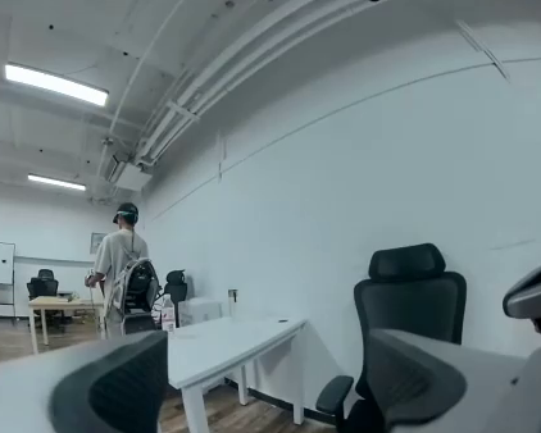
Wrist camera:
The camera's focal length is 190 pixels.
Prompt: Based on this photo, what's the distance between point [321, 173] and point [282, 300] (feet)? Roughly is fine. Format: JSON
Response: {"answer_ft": 3}

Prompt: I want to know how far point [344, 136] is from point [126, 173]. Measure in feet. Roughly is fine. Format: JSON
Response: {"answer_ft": 11}

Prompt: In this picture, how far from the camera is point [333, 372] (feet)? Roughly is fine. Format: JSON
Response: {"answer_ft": 3}

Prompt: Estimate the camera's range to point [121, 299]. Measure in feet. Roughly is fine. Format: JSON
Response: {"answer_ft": 3}

